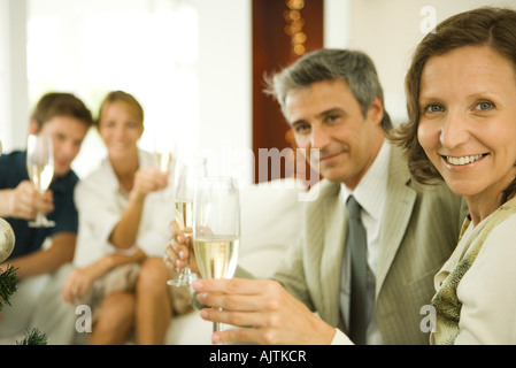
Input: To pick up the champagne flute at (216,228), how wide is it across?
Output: 6cm.
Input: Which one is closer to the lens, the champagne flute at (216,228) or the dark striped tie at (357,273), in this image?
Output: The champagne flute.
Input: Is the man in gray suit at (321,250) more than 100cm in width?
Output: No.
